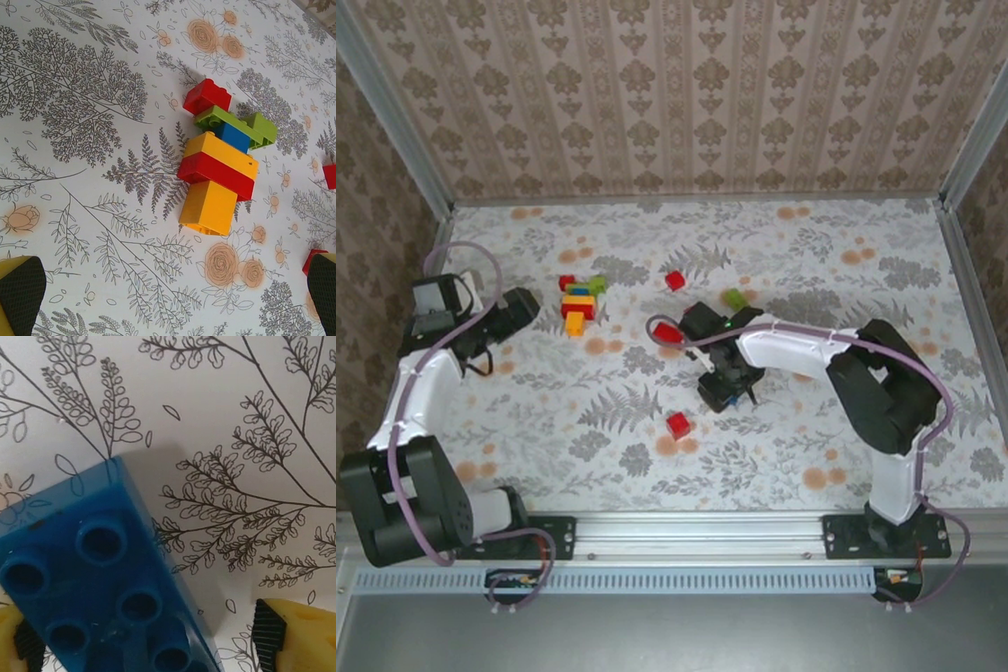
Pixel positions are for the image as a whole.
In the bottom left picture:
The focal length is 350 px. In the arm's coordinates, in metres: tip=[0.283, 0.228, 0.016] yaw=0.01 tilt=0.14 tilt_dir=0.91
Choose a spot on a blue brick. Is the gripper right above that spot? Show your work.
Blue brick: at (108, 601)
Spot straight below the gripper: (151, 617)
Offset right in the image ≈ -0.010 m
Offset up in the image ≈ 0.017 m
Image right, in the arm's axes = (cos(yaw), sin(yaw)) = (cos(0.01), sin(0.01)) = (1.000, 0.010)
Image up, in the arm's axes = (-sin(yaw), cos(yaw)) = (-0.010, 1.000)
Move = offset right × image right + offset up × image up = -0.010 × (1.000, 0.010) + 0.017 × (-0.010, 1.000) = (-0.010, 0.017) m
New position = tip + move = (0.283, 0.228) + (-0.010, 0.017) = (0.273, 0.245) m
Length of the move = √((-0.010)² + 0.017²) = 0.01972 m
Lined up (within 0.02 m)? 0.01972 < 0.02, so yes
